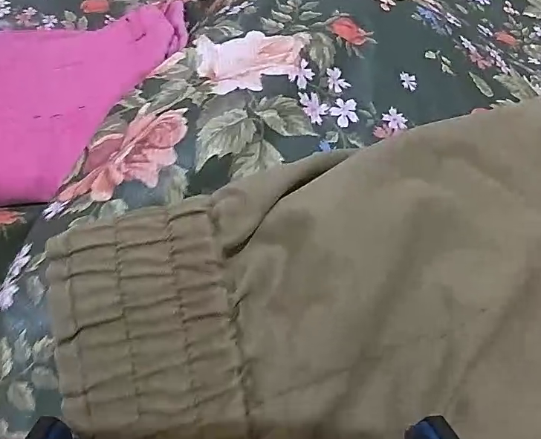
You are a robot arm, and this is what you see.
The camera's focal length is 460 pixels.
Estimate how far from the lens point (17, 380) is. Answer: 12.5 centimeters.
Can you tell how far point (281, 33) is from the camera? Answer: 21.9 centimeters.
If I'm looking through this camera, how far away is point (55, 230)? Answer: 15.9 centimeters.
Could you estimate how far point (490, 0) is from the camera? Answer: 36.5 centimeters.
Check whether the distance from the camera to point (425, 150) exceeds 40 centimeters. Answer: No.
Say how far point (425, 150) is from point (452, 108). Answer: 7.4 centimeters.
